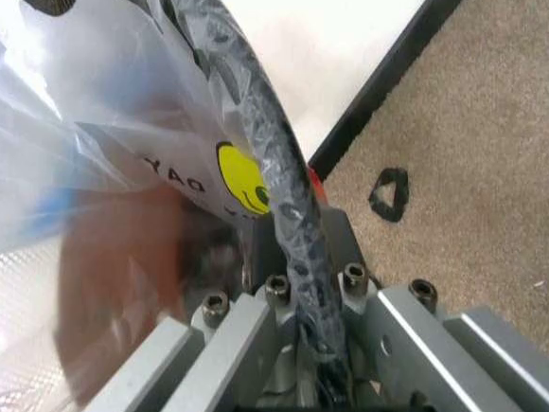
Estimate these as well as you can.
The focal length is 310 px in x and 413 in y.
Let me know the depth of pixel 408,22.
=> Around 47 cm
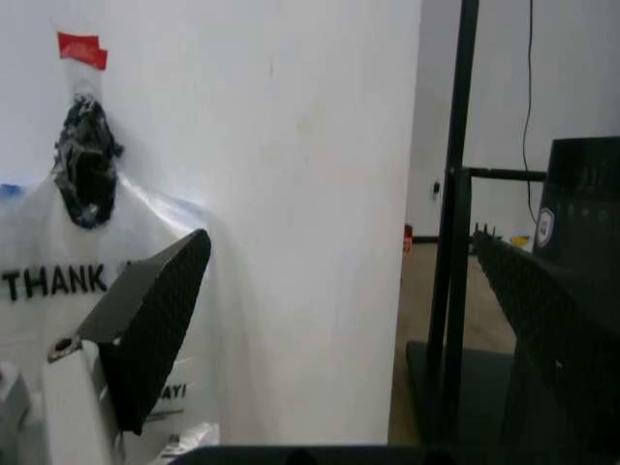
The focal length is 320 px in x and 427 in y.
Let me know the depth of pixel 447,378.
=> Around 94 cm
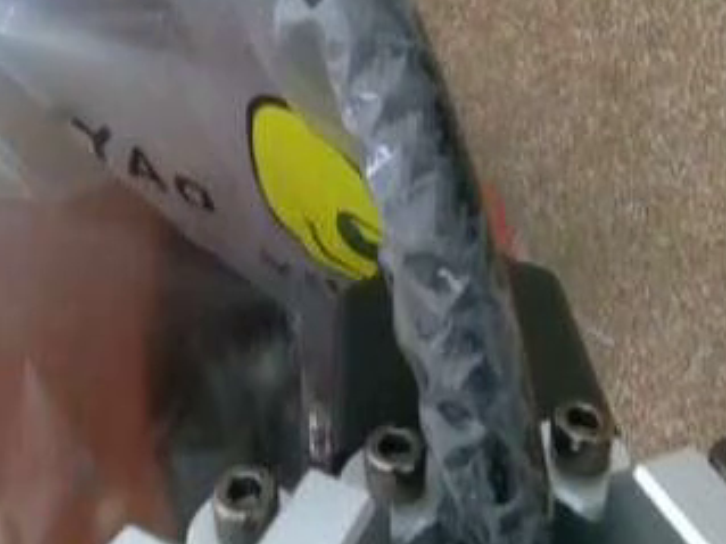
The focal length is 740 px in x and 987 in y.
Let me know the depth of pixel 258,133.
=> Around 15 cm
